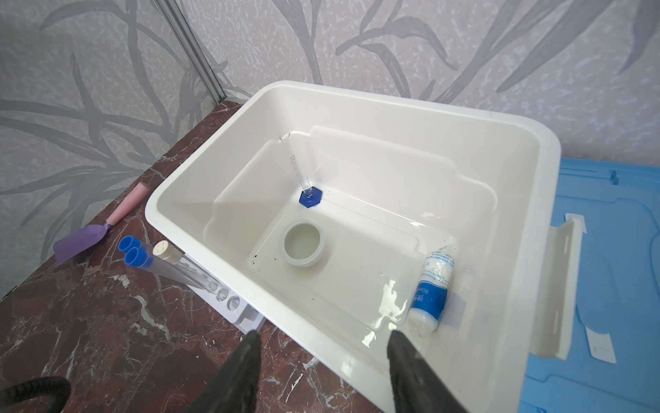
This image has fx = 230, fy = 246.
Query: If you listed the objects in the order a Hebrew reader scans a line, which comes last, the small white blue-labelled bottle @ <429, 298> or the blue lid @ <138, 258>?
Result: the blue lid
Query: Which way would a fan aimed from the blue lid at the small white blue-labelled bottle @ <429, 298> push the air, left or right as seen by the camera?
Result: right
